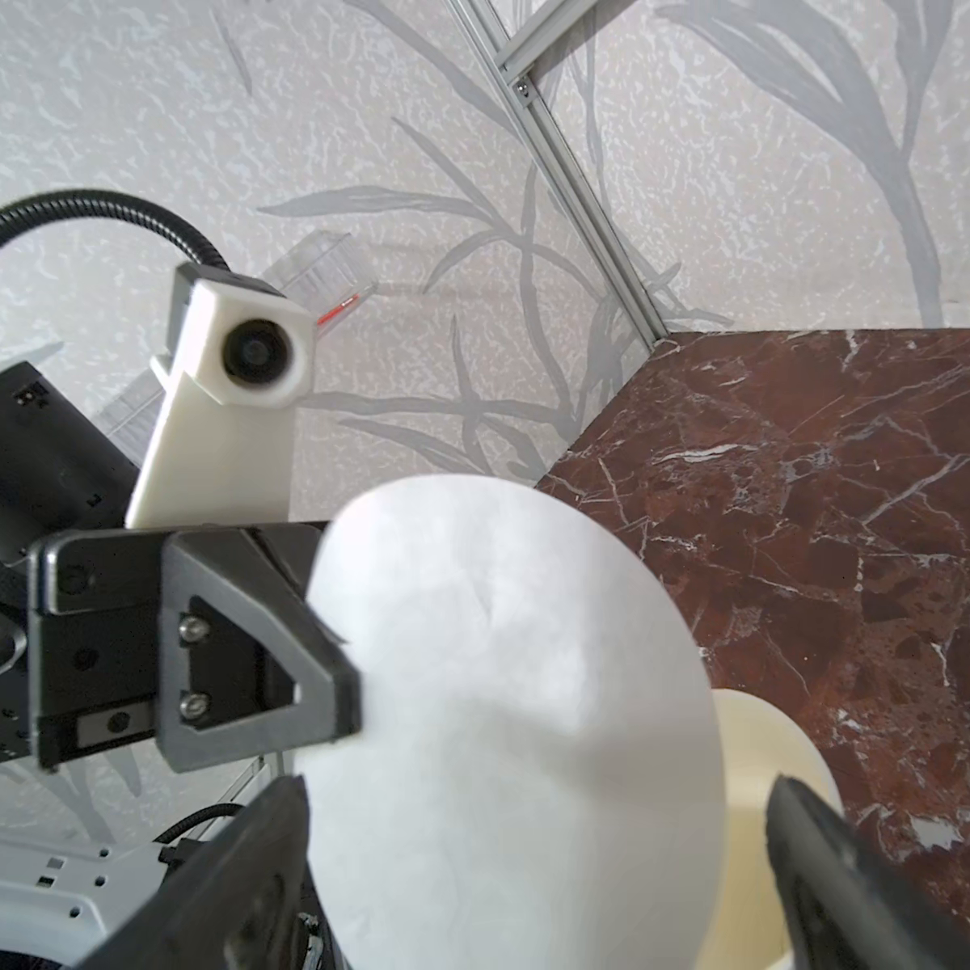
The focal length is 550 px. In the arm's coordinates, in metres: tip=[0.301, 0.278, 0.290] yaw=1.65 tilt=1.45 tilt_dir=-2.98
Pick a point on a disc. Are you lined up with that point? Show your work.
Disc: pixel (511, 713)
Spot straight below the gripper: below the picture
Offset right in the picture: about -0.009 m
Offset up in the picture: about 0.021 m
Picture right, in the arm's axes = (cos(yaw), sin(yaw)) = (cos(1.65), sin(1.65)) = (-0.079, 0.997)
Picture up, in the arm's axes = (-sin(yaw), cos(yaw)) = (-0.997, -0.079)
Move = offset right * picture right + offset up * picture up = -0.009 * (-0.079, 0.997) + 0.021 * (-0.997, -0.079) = (-0.020, -0.011) m
New position = tip + move = (0.301, 0.278) + (-0.020, -0.011) = (0.281, 0.267) m
Length of the move = sqrt((-0.020)^2 + (-0.011)^2) = 0.023 m
Lined up (within 0.02 m)? 0.023 >= 0.02, so no
